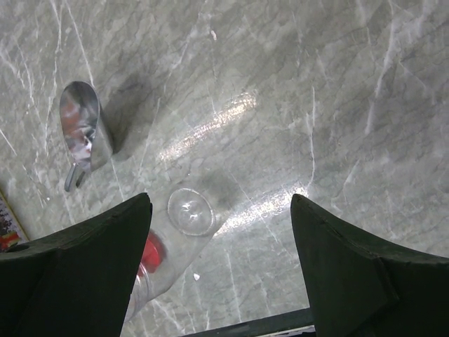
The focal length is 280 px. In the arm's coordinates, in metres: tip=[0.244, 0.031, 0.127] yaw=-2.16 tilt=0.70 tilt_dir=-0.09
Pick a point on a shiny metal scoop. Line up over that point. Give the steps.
Shiny metal scoop: pixel (85, 130)
Spot straight below the gripper: (274, 154)
Offset right in the image ≈ -0.171 m
Offset up in the image ≈ 0.022 m
Image right, in the arm's axes = (cos(yaw), sin(yaw)) = (cos(-2.16), sin(-2.16)) = (-0.556, -0.831)
Image up, in the arm's axes = (-sin(yaw), cos(yaw)) = (0.831, -0.556)
Move = offset right × image right + offset up × image up = -0.171 × (-0.556, -0.831) + 0.022 × (0.831, -0.556) = (0.113, 0.130) m
Target = tip + move = (0.244, 0.031) + (0.113, 0.130) = (0.357, 0.161) m
Length of the move = √(0.113² + 0.130²) = 0.172 m
Lined up to begin with (within 0.02 m)? 0.172 ≥ 0.02, so no
